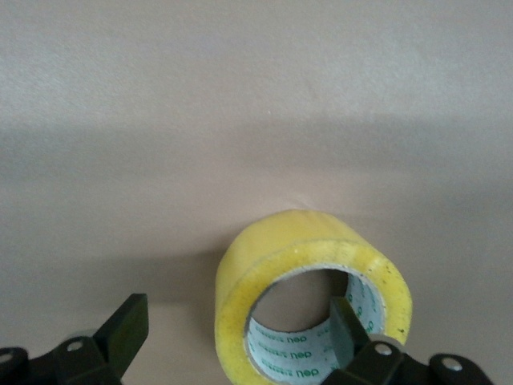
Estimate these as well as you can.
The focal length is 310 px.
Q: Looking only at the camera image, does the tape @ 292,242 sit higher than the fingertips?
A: Yes.
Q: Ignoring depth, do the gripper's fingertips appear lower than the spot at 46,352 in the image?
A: No.
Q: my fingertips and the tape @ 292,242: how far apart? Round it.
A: Approximately 5 cm.
